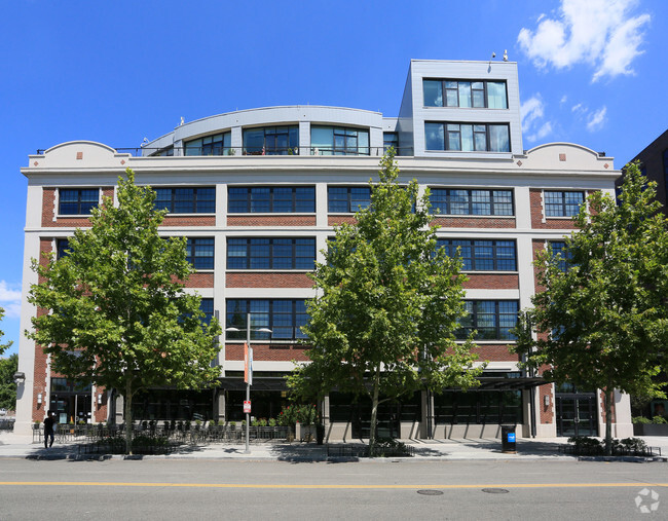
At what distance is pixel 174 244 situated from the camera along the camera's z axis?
24.8m

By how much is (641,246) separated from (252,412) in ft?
71.1

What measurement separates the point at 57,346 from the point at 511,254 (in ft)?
81.5

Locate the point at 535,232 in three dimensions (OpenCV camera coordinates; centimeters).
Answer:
(1205, -166, 3459)

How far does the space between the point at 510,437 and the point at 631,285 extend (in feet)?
26.6

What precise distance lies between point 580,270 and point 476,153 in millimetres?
13698

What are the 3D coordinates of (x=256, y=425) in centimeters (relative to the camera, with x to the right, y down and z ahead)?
(-410, 874, 3064)

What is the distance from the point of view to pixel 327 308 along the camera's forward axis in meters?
23.3

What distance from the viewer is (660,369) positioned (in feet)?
84.1

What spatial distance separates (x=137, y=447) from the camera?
80.7 ft

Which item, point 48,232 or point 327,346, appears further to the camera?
point 48,232

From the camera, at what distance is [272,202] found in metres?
35.0

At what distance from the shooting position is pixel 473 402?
3350 centimetres

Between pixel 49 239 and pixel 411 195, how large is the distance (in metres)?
21.8

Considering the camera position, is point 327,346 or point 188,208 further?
point 188,208

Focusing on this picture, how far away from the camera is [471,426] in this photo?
109ft

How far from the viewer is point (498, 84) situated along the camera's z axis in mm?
37906

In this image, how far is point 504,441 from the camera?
83.0 feet

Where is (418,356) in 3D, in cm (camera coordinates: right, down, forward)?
(354, 399, 2420)

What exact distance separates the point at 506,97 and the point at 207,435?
90.6 feet

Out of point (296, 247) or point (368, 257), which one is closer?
point (368, 257)
